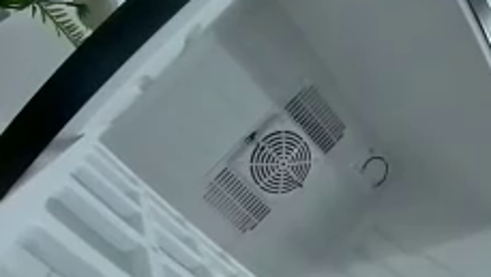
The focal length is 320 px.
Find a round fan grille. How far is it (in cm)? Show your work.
Pixel: (279, 164)
Edges: (280, 129), (280, 194)
Size in pixels = 194 - 129 = 65 px
Physical size ≈ 8.0 cm
Distance from the camera = focal length × physical size / size in pixels = 320 × 8.0 / 65 = 39.4 cm
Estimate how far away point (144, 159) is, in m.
0.354
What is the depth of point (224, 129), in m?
0.368
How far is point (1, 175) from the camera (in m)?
0.133
